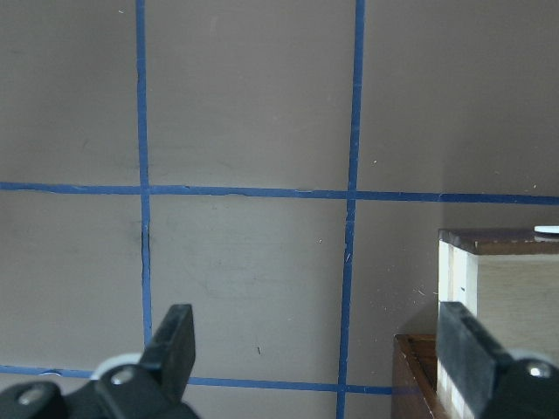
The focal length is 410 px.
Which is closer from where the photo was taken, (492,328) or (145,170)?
(492,328)

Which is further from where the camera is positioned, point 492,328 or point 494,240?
point 492,328

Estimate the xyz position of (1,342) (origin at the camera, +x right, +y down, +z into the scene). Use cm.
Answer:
(-35.8, 16.9, 51.0)

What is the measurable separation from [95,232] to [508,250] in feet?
1.411

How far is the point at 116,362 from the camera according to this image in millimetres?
503

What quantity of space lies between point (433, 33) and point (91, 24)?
1.224 feet

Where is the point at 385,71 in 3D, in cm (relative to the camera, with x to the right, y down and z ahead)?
(10.7, -14.9, 44.1)

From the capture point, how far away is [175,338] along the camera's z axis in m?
0.122

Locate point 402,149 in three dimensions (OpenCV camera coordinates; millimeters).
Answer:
(128, -65, 452)

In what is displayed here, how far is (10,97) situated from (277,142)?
312mm

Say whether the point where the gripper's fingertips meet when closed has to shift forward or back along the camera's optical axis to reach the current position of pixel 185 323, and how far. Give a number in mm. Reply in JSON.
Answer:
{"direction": "back", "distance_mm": 27}

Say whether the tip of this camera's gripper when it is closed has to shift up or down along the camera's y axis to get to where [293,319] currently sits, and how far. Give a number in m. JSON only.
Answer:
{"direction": "down", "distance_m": 0.094}

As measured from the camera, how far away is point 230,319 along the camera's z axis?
19.28 inches

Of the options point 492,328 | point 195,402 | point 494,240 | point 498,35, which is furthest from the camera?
point 195,402

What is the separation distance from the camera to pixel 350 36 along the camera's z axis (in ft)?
1.437

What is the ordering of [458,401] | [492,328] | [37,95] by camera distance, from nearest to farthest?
[458,401], [492,328], [37,95]

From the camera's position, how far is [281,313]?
48.5 centimetres

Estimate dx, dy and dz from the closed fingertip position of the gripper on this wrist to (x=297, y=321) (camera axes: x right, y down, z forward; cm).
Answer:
(0.2, 9.6, 32.7)

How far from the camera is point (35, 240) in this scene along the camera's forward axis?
19.26 inches

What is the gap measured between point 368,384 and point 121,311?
311 mm

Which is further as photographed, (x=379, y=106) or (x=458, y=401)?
(x=379, y=106)

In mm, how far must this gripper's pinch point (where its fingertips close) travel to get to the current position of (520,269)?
261

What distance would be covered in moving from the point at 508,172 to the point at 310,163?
0.219m

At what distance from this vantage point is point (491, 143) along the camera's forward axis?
1.464ft

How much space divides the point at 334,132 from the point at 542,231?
0.750 ft

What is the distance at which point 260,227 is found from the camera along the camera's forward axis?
0.472m

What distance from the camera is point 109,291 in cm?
49.3
